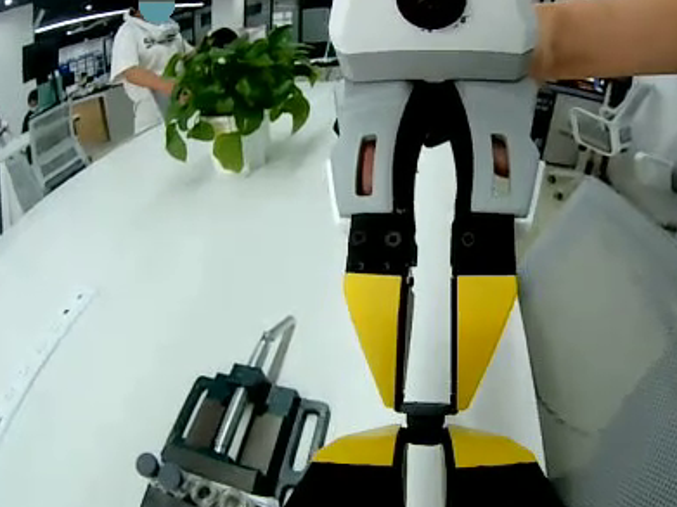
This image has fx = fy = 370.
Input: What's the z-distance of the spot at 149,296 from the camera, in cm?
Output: 44.4
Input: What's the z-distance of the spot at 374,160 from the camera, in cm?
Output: 13.9
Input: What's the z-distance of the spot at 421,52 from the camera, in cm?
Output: 11.9
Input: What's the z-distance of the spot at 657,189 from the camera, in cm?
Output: 155.8
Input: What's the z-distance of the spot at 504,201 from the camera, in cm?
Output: 11.9
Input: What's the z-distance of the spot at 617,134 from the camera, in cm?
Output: 170.5
